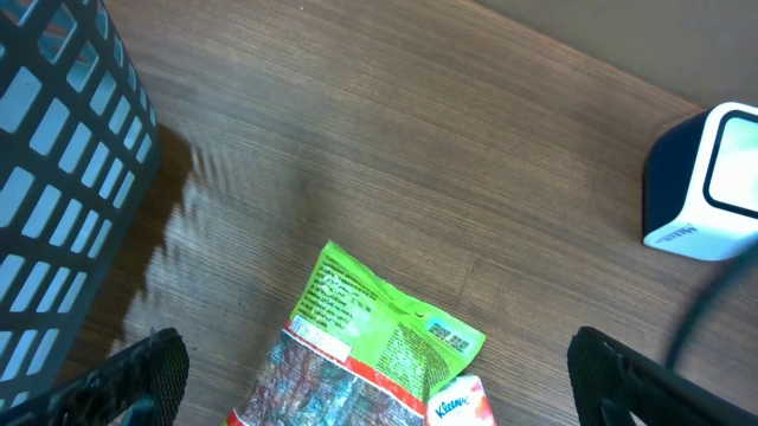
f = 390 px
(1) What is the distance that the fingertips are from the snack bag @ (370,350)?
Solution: The gap from the gripper tips to the snack bag @ (370,350) is around 18.5 centimeters.
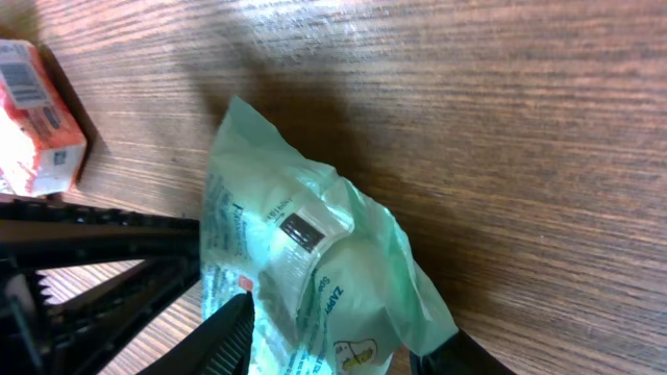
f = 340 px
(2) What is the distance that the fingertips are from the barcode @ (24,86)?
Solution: The gap from the gripper tips to the barcode @ (24,86) is around 20.3 centimeters.
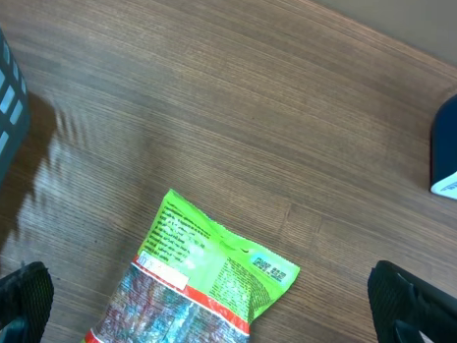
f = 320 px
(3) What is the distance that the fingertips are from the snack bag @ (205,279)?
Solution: The gap from the gripper tips to the snack bag @ (205,279) is around 18.5 centimeters.
